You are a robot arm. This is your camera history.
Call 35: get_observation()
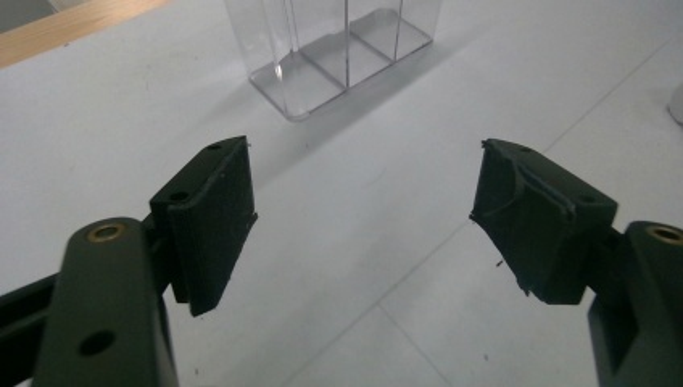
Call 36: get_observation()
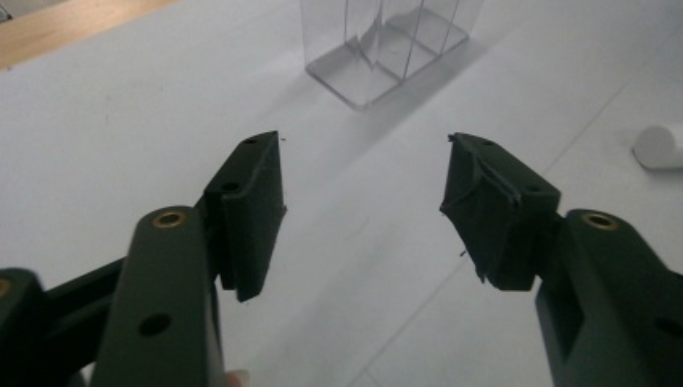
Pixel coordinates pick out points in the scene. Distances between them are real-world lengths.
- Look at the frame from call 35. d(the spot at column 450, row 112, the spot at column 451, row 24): 90 millimetres.
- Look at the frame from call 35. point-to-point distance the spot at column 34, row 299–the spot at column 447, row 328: 136 millimetres.
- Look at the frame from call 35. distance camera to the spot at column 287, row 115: 216 millimetres.
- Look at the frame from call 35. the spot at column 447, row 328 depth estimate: 147 millimetres.
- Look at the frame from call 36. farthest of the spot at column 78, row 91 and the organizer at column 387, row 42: The spot at column 78, row 91.
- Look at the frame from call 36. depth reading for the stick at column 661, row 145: 200 millimetres.
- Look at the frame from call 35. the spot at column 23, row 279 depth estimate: 165 millimetres.
